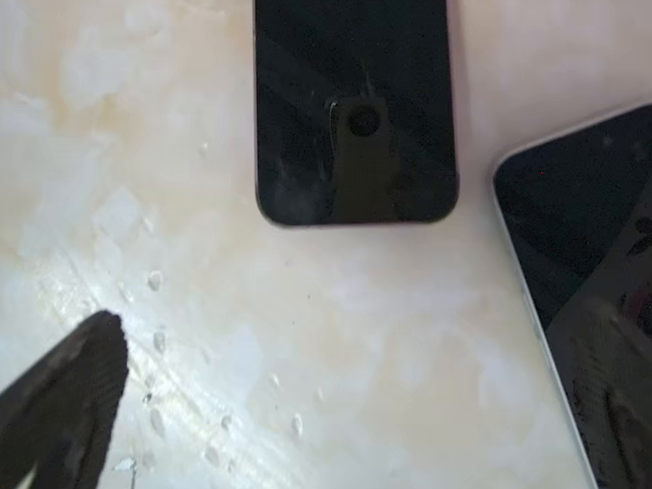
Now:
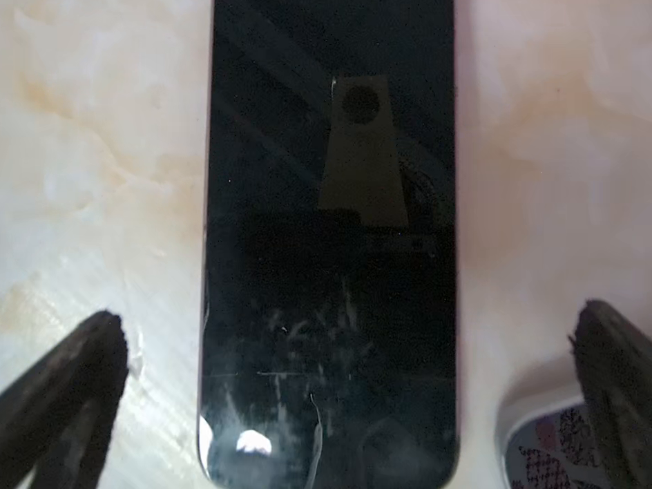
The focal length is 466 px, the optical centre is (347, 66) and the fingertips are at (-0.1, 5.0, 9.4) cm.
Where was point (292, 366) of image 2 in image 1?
[326, 132]
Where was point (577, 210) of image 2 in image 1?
[544, 11]
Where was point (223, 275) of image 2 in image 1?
[269, 69]
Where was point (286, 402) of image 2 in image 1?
[323, 158]
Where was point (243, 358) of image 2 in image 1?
[288, 129]
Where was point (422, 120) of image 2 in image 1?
out of view
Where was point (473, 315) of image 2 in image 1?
[465, 94]
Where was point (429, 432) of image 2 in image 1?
[437, 173]
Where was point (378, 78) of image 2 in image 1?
out of view
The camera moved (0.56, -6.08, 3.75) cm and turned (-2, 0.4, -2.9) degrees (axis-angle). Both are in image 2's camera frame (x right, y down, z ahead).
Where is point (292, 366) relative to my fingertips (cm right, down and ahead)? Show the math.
In image 1: (326, 132)
Lens distortion: small
With the camera's turn undone = (326, 132) rotated by (2, -0.4, 2.9) degrees = (320, 114)
Shift in y = 114 - 366 = -252 px
Pixels from centre = 114 - 66 = 48 px
Depth = (focal length × move down - pixels from centre × move ahead) / shift = (466 × (-6.08) - 48 × 3.75) / (-252) = (-2833.28 - 180) / (-252) = -3013.28 / (-252) = 12.0 cm
Right of the camera ≈ -1.4 cm
Down from the camera ≈ 7.3 cm
From the fingertips = (right, down, depth) - fingertips = (-1.4, 7.3, 12.0) - (-0.1, 5.0, 9.4) = (-1.3, 2.3, 2.6) cm
Between the fingers? no
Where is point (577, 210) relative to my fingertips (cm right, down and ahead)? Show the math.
In image 1: (544, 11)
Lens distortion: small
With the camera's turn undone = (544, 11) rotated by (2, -0.4, 2.9) degrees = (544, 5)
Shift in y = 5 - 210 = -205 px
Pixels from centre = 5 - 66 = -61 px
Depth = (focal length × move down - pixels from centre × move ahead) / shift = (466 × (-6.08) - (-61) × 3.75) / (-205) = (-2833.28 - (-228.75)) / (-205) = -2604.53 / (-205) = 12.7 cm
Right of the camera ≈ 6.3 cm
Down from the camera ≈ 3.7 cm
From the fingertips = (right, down, depth) - fingertips = (6.3, 3.7, 12.7) - (-0.1, 5.0, 9.4) = (6.4, -1.3, 3.3) cm
Between the fingers? no
